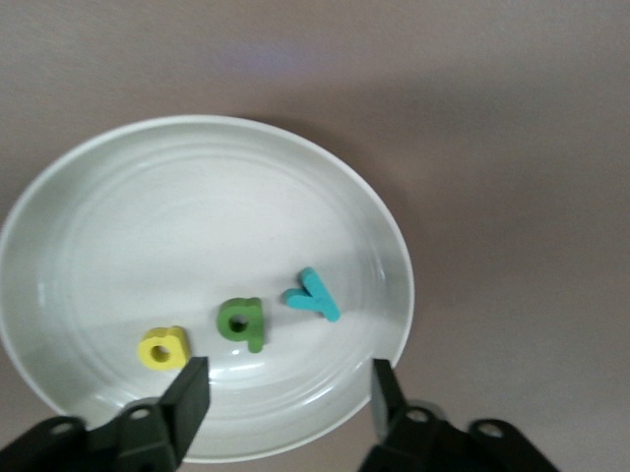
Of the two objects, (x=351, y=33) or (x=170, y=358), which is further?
(x=170, y=358)

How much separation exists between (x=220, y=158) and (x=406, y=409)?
0.127 metres

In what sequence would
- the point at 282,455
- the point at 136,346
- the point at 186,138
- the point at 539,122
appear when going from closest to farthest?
1. the point at 186,138
2. the point at 539,122
3. the point at 136,346
4. the point at 282,455

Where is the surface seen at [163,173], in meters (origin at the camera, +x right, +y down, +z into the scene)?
(-0.070, -0.029, 0.174)

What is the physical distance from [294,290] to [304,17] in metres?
0.132

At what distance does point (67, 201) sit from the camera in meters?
0.166

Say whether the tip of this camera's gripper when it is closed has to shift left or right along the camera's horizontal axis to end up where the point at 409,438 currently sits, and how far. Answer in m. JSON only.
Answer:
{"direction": "right", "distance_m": 0.035}

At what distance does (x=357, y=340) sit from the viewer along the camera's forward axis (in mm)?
220

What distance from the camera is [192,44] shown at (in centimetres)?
16.3

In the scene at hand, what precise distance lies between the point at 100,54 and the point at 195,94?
41 mm

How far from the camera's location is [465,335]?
239 millimetres

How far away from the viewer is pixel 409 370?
0.246 metres

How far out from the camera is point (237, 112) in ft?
0.575

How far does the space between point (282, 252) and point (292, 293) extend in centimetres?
2.4

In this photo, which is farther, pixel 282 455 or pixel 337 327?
pixel 282 455

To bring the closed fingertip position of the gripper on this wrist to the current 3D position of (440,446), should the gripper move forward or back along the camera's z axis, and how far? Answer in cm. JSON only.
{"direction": "back", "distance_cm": 6.1}

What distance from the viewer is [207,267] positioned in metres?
0.199

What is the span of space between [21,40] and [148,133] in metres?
0.064

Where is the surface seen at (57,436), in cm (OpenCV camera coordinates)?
(-6.8, 5.2, 9.8)

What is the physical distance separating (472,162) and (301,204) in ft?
0.298

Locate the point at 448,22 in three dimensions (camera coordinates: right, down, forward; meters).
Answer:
(0.059, -0.097, 0.170)

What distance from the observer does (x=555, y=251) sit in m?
0.222

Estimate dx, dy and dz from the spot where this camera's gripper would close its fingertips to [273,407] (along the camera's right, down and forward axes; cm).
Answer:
(-1.7, 4.6, 7.2)

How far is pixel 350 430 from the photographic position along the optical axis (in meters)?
0.262

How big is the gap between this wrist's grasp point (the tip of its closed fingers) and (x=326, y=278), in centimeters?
6.0

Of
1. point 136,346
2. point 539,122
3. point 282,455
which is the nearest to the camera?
point 539,122

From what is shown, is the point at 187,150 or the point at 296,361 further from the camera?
the point at 296,361
